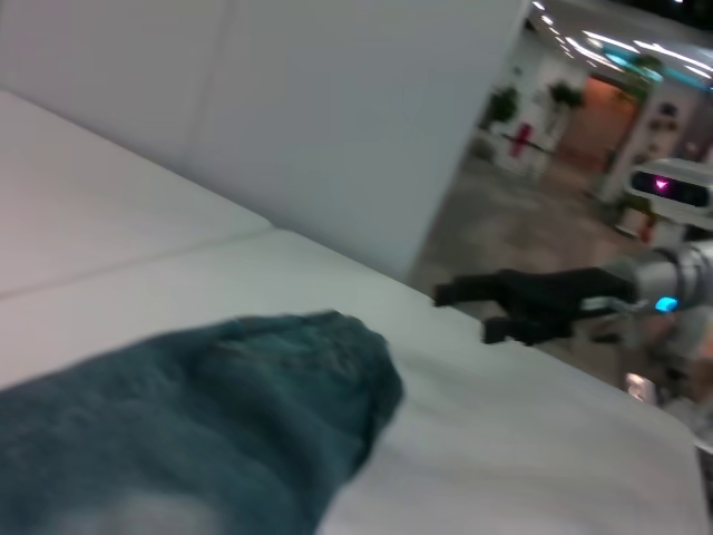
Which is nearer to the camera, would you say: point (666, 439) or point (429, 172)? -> Point (666, 439).
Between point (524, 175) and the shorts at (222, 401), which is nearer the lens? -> The shorts at (222, 401).
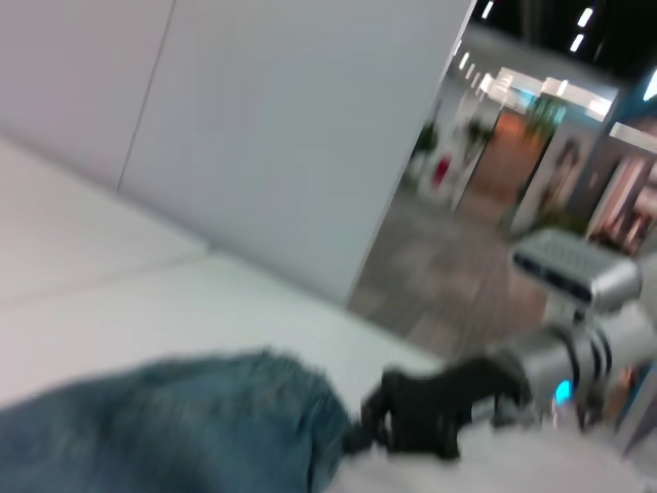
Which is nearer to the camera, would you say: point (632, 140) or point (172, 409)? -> Point (172, 409).
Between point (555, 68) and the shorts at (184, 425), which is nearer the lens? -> The shorts at (184, 425).
